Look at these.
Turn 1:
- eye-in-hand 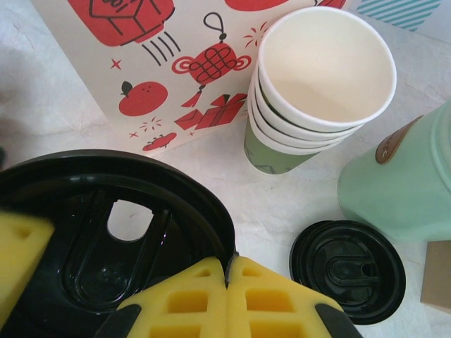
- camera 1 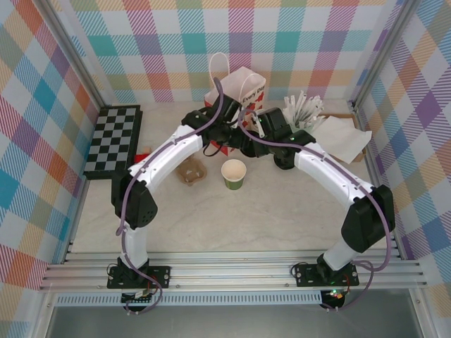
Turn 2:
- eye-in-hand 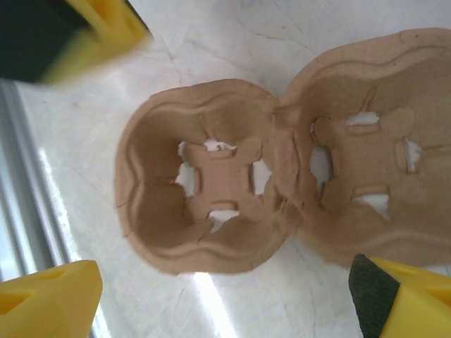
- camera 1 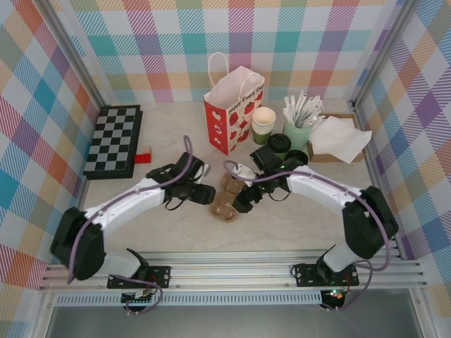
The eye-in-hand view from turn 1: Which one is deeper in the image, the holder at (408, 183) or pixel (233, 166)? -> pixel (233, 166)
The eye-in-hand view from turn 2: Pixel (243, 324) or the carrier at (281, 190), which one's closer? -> the carrier at (281, 190)
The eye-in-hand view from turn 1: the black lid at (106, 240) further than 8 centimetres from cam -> yes
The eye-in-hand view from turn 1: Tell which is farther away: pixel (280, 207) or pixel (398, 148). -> pixel (280, 207)
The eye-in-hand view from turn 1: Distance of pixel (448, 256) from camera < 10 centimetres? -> no
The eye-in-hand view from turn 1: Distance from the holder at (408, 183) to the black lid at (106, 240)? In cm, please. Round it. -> 21 centimetres
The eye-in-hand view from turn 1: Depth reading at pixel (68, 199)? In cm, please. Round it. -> 10 centimetres
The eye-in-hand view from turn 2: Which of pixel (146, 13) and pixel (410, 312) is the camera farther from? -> pixel (146, 13)
